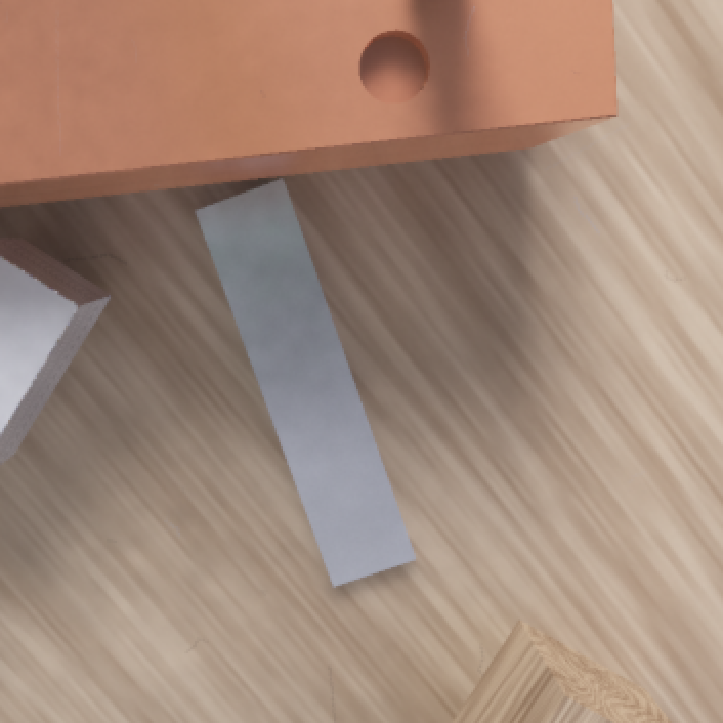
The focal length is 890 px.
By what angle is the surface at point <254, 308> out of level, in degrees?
0
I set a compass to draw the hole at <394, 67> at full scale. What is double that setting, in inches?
0.7
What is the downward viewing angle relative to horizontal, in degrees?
81
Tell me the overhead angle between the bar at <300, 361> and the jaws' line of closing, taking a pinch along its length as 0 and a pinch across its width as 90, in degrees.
70
